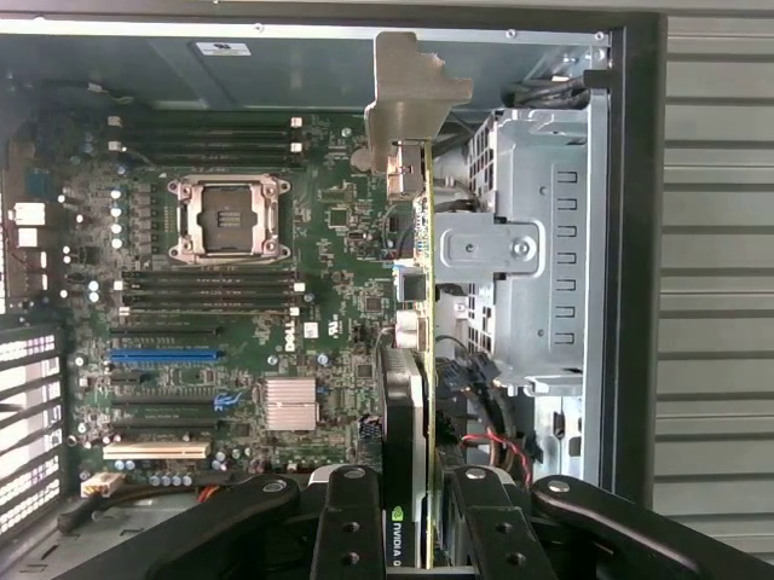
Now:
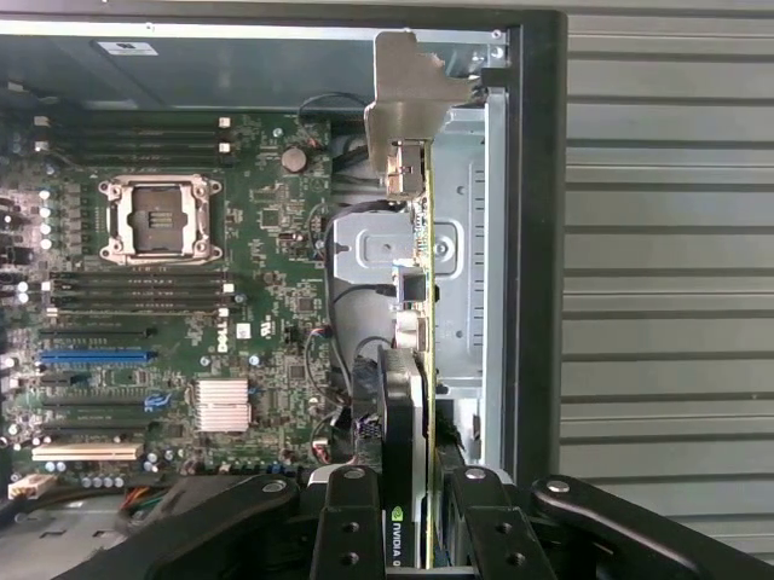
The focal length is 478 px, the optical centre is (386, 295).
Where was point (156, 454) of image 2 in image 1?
[224, 453]
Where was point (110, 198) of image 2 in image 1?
[180, 198]
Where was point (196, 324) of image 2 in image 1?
[263, 323]
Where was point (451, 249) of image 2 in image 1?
[533, 249]
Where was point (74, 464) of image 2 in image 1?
[142, 463]
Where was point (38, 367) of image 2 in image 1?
[106, 366]
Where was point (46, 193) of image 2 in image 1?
[117, 193]
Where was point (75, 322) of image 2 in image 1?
[143, 321]
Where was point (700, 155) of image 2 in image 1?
[762, 155]
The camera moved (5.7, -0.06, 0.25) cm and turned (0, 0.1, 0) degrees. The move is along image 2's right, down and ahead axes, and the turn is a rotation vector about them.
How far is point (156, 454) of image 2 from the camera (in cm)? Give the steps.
Same point in image 1: (224, 453)
Lens distortion: small
Corrected for the turn = (224, 453) rotated by (0, -0.1, 0) degrees = (223, 453)
Disparity in x = 223 - 156 = 67 px
Pixels from centre = 223 - 386 = -163 px
Depth = (focal length * move right - pixels from centre * move ahead) / disparity = (478 * 5.7 - (-163) * 0.25) / 67 = (2724.6 - (-40.75)) / 67 = 2765.35 / 67 = 41.3 cm
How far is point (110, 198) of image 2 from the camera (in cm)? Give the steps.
Same point in image 1: (180, 198)
Lens distortion: small
Corrected for the turn = (180, 198) rotated by (0, -0.1, 0) degrees = (179, 198)
Disparity in x = 179 - 110 = 69 px
Pixels from centre = 179 - 386 = -207 px
Depth = (focal length * move right - pixels from centre * move ahead) / disparity = (478 * 5.7 - (-207) * 0.25) / 69 = (2724.6 - (-51.75)) / 69 = 2776.35 / 69 = 40.2 cm
